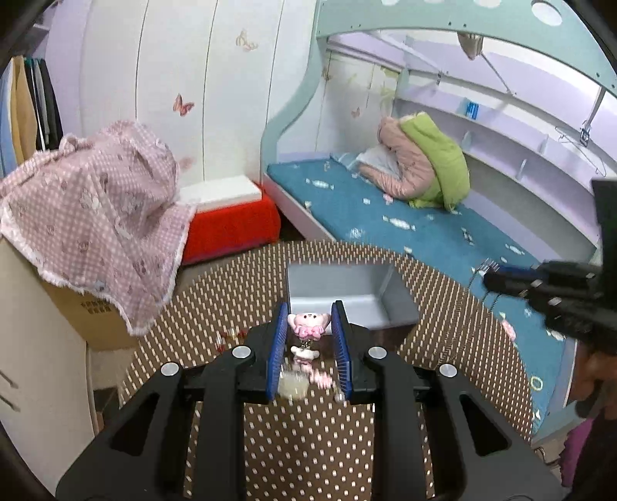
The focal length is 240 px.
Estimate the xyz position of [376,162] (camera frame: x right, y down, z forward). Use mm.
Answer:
(429, -540, 1389)

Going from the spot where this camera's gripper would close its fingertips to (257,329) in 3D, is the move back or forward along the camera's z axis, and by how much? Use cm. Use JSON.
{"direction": "back", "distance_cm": 3.7}

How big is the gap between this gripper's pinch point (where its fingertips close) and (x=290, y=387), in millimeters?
138

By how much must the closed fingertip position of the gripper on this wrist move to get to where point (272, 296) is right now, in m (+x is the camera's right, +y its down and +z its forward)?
(-0.050, 0.032, 0.190)

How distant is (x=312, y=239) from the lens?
1123 millimetres

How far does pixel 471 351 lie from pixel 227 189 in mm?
1300

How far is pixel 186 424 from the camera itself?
0.169ft

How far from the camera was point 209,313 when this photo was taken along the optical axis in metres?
0.284

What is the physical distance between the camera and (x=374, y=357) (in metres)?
0.073

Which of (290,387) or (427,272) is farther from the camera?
(427,272)

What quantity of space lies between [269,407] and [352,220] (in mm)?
943

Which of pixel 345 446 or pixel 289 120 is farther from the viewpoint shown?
pixel 289 120

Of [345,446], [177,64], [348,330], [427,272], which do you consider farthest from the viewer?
[177,64]

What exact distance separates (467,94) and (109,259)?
2166mm

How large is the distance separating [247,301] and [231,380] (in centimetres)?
25.5

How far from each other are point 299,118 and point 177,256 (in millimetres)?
1128

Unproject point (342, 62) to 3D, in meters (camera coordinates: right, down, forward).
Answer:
(0.230, -1.276, 1.247)

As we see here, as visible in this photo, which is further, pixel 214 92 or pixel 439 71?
pixel 439 71

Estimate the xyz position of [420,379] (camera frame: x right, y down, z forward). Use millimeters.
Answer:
(38, 45, 65)

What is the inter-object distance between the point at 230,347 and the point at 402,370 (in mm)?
233

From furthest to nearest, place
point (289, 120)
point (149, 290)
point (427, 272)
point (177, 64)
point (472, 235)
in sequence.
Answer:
point (289, 120) → point (472, 235) → point (177, 64) → point (149, 290) → point (427, 272)

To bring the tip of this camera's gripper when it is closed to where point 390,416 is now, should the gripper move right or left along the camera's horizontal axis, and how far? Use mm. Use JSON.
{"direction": "right", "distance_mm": 22}

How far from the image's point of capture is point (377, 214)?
44.72 inches

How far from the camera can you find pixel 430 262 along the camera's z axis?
881mm

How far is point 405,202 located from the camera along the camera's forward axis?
1.311m

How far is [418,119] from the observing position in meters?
1.164

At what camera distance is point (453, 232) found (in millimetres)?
1104
